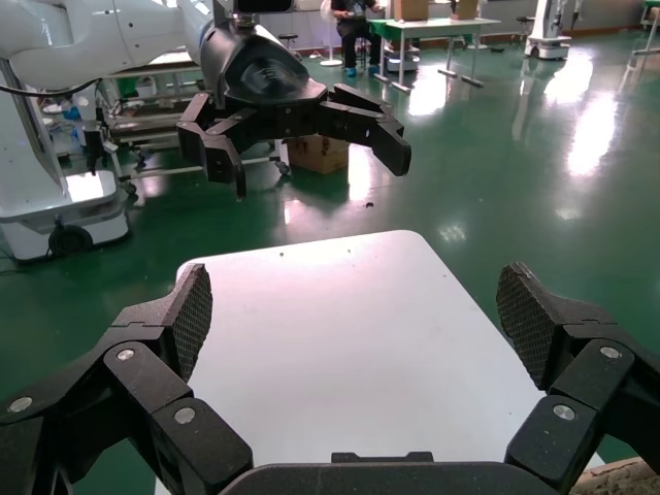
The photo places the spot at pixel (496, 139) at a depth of 3.31 meters.
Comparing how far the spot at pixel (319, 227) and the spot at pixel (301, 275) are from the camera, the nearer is the spot at pixel (301, 275).
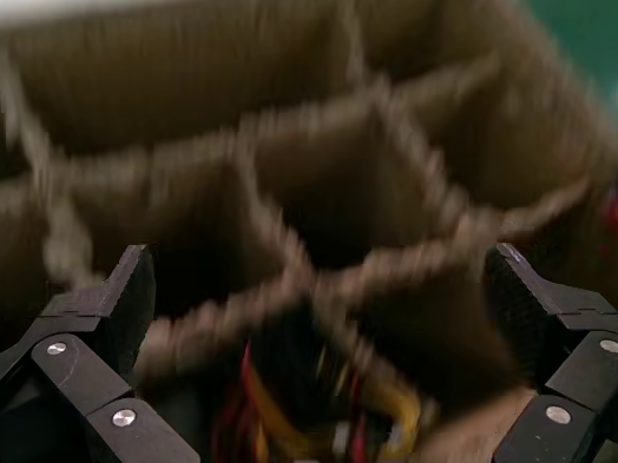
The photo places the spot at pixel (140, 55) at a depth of 0.26 meters.
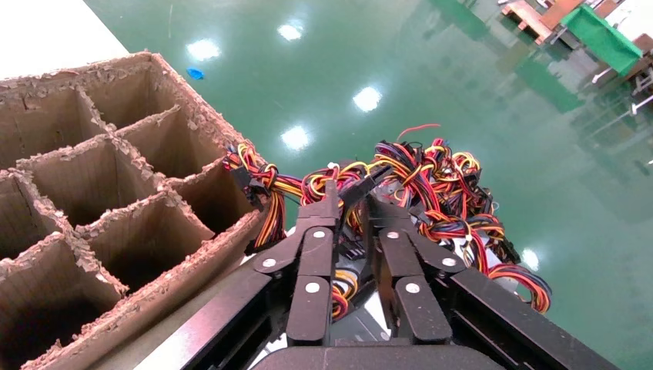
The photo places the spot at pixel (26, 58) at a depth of 0.58 meters.
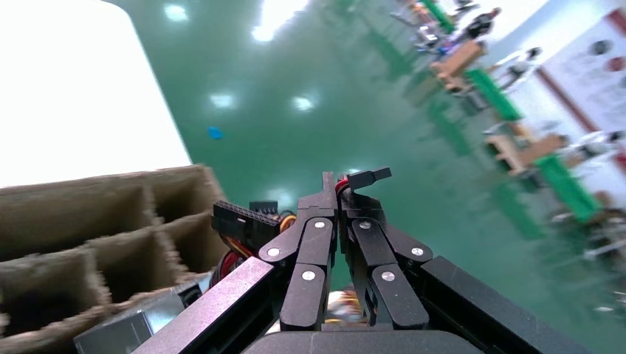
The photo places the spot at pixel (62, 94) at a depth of 0.67 meters.
